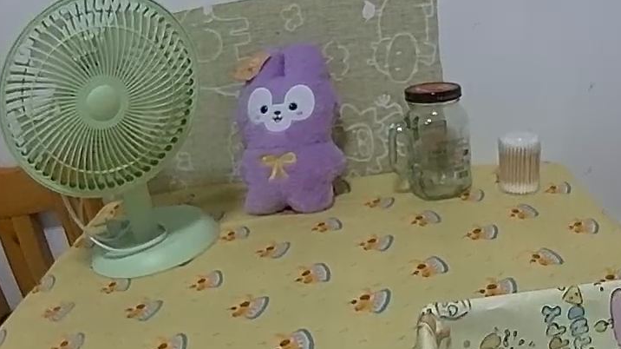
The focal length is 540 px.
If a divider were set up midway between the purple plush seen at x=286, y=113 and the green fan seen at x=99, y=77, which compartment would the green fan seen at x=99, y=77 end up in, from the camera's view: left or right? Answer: left
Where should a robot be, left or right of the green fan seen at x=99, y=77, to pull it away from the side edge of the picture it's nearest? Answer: right
